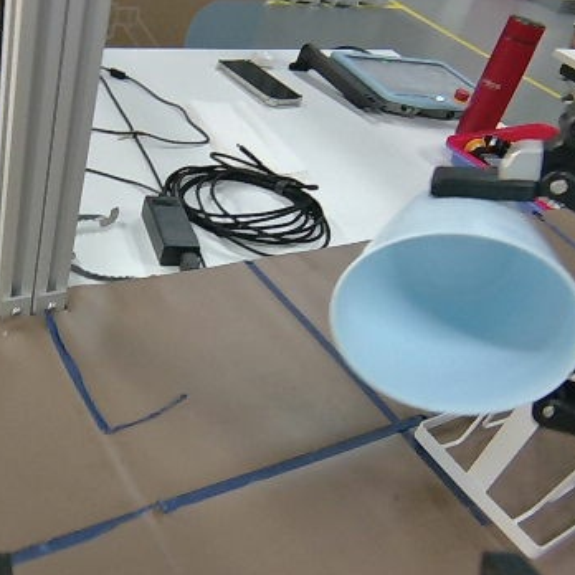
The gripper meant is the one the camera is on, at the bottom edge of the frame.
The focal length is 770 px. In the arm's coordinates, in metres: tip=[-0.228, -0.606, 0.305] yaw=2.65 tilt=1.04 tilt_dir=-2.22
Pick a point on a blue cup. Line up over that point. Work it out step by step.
Blue cup: at (460, 314)
Where the gripper would land: below the picture
Gap right in the picture: about 0.137 m
Gap up in the picture: about 0.197 m
Picture right, in the arm's axes = (cos(yaw), sin(yaw)) = (cos(2.65), sin(2.65)) = (-0.882, 0.472)
Picture up, in the arm's axes = (-sin(yaw), cos(yaw)) = (-0.472, -0.882)
Move = gap right * picture right + gap up * picture up = 0.137 * (-0.882, 0.472) + 0.197 * (-0.472, -0.882) = (-0.214, -0.109) m
Target = tip + move = (-0.228, -0.606) + (-0.214, -0.109) = (-0.442, -0.715) m
Length of the move = sqrt((-0.214)^2 + (-0.109)^2) = 0.240 m
Already lined up (within 0.02 m)? 0.240 >= 0.02, so no
